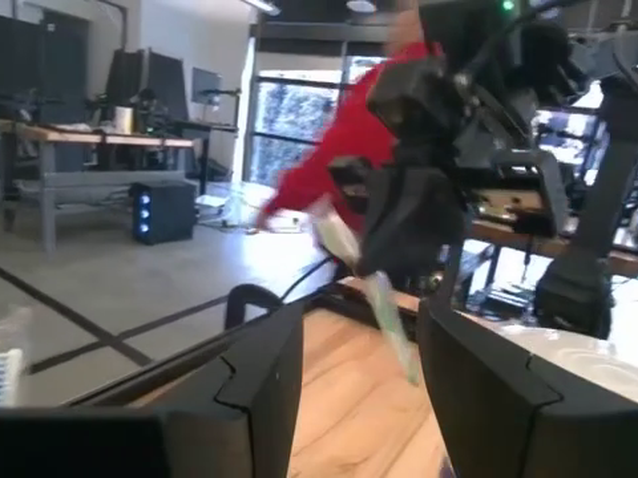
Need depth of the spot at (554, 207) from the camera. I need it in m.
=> ~0.237m
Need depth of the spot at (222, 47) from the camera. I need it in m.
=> ~5.065m
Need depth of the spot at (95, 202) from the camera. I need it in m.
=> ~3.406m
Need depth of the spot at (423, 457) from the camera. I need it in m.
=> ~0.414m
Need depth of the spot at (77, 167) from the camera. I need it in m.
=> ~3.218m
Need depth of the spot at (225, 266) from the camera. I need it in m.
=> ~3.266m
